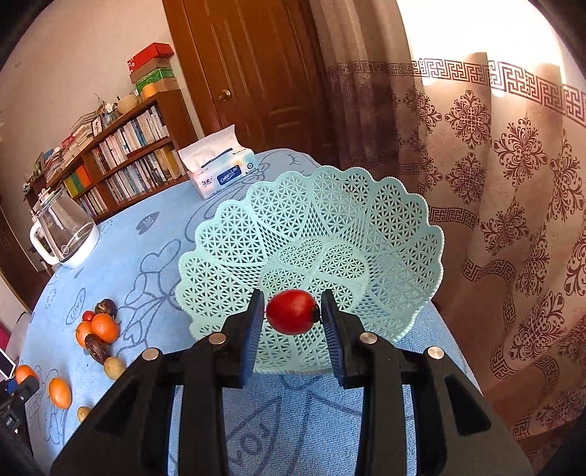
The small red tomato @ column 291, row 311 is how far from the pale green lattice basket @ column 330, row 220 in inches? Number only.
6.1
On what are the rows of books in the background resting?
The books are resting on the shelves of a wooden bookcase.
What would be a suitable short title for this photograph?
Gripper Holding a Red Object
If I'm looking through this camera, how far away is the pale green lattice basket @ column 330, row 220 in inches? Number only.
9.7
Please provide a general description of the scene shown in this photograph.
The photograph shows an indoor room with a table covered by a blue patterned cloth, on which there are a large pale green openwork basket, a tissue box, a glass pitcher and several small fruit-like items. A dark gripper in the foreground holds a round red object in front of the basket. A wooden door, a bookcase and a brown patterned curtain are visible in the background.
